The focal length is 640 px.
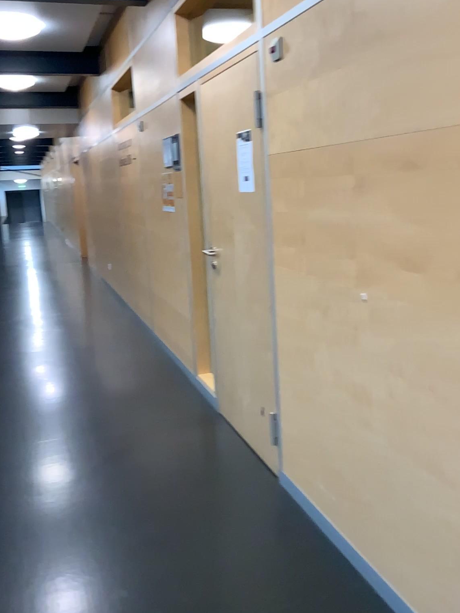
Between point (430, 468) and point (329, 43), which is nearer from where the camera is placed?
point (430, 468)

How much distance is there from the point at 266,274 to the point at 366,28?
1309mm

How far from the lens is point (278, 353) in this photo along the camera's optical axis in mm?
2964

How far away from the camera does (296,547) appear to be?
259 cm

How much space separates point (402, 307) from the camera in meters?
1.93

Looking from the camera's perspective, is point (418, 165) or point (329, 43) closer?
point (418, 165)

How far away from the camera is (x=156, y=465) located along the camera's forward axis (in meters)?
3.40

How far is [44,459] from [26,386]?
1301 mm

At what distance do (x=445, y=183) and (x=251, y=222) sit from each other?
1.53 meters

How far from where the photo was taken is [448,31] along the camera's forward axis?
1.56 m

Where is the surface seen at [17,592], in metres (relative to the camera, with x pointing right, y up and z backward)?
(-0.77, -1.03, -2.41)

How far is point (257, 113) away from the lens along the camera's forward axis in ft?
9.39

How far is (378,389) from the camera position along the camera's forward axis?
2123 mm

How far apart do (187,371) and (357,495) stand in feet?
8.61

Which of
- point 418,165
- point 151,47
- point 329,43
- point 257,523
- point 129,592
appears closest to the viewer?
point 418,165

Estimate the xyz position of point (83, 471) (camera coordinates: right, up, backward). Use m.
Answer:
(-0.74, -0.84, -3.36)

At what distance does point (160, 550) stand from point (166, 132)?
9.81ft

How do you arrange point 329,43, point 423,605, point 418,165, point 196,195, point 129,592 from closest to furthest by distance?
1. point 418,165
2. point 423,605
3. point 329,43
4. point 129,592
5. point 196,195

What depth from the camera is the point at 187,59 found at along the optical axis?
423cm

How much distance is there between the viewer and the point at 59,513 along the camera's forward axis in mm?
2960

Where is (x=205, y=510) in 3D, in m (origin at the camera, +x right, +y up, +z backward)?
(-0.11, -0.90, -2.91)

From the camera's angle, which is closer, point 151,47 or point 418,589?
point 418,589

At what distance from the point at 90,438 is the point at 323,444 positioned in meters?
1.68
